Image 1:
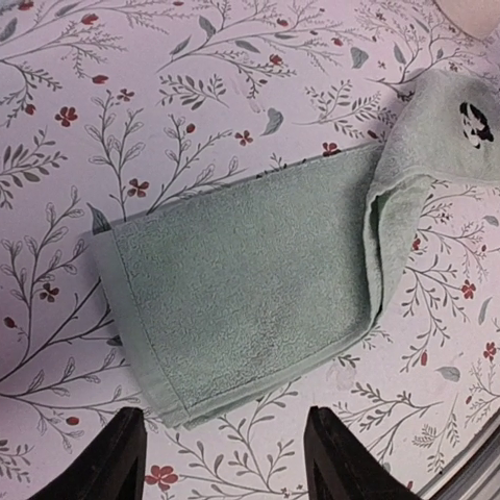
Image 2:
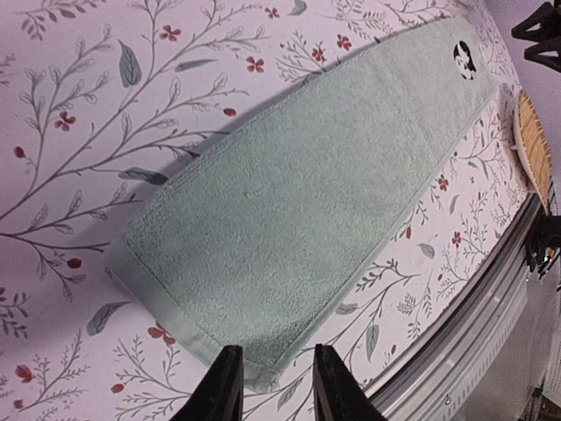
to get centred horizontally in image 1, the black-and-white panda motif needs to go left.
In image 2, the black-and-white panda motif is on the right.
